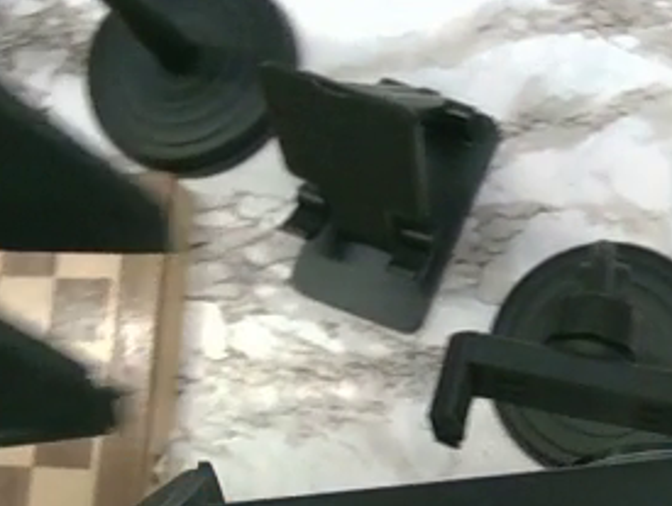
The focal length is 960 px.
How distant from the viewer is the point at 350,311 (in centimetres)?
46.9

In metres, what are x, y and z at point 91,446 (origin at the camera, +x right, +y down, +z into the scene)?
(-0.114, 0.092, 0.468)

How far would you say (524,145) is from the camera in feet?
1.552

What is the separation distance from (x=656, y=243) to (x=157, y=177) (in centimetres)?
24.5

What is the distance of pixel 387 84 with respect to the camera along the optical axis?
0.494 meters

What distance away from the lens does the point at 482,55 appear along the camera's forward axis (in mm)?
492

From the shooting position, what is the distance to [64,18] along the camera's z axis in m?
0.567

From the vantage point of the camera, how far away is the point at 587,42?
1.570 feet

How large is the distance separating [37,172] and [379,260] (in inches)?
10.01

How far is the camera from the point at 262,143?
51.1 centimetres

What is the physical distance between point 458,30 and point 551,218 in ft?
0.365

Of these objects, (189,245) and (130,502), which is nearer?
(130,502)

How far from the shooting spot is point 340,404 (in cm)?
46.4

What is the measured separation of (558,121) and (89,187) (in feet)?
0.964

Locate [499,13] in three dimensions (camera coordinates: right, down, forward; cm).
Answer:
(8.4, -12.1, 49.6)

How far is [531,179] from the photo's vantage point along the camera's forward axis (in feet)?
1.533

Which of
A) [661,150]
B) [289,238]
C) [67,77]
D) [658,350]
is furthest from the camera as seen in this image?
[67,77]

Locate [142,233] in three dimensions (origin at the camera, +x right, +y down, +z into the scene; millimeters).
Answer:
(-45, -4, 240)

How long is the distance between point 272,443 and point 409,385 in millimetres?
73

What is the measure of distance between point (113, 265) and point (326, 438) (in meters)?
0.133

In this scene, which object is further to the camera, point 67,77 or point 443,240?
point 67,77

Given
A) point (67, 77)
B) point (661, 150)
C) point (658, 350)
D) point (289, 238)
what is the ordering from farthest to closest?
1. point (67, 77)
2. point (289, 238)
3. point (661, 150)
4. point (658, 350)

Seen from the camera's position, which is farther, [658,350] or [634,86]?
[634,86]
